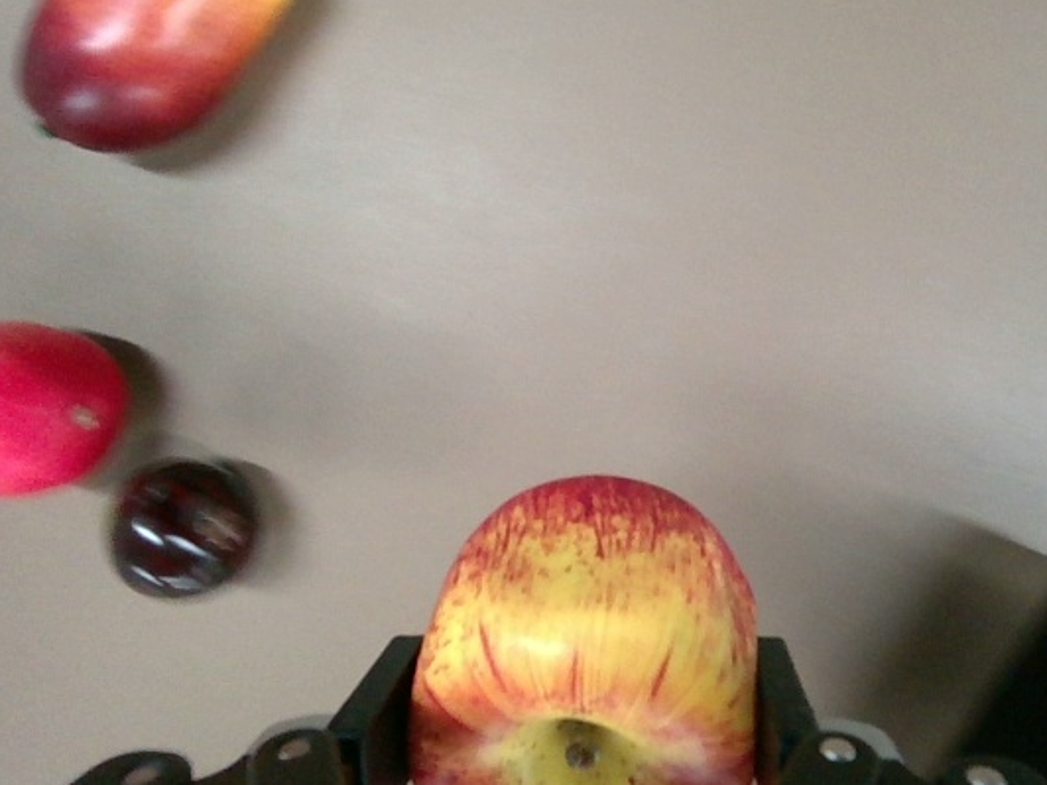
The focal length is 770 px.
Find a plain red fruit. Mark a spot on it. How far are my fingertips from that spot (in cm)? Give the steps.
Where the fingertips would meet: at (586, 696), depth ≈ 16.4 cm
Plain red fruit: at (48, 408), depth ≈ 30.4 cm
Forward = object depth − fingertip depth = 30.4 − 16.4 = 14.0 cm
Right of the fingertips ≈ -22.6 cm
Down from the fingertips ≈ -6.2 cm
Distance = √(forward² + right² + down²) = √(14.0² + (-22.6)² + (-6.2)²) = 27.3 cm
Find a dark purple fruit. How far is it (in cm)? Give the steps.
Pixel: (180, 526)
Edge pixels: (184, 461), (184, 597)
Apparent size = 597 − 461 = 136 px
Physical size ≈ 5.8 cm
Depth = focal length × physical size ÷ apparent size = 770 × 5.8 ÷ 136 = 32.8 cm
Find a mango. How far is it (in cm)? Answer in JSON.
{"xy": [156, 36], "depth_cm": 29.0}
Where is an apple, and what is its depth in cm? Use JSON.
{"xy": [581, 599], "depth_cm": 12.6}
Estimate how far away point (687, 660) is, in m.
0.125
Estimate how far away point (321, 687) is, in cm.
37.5
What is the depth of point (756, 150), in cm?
33.4
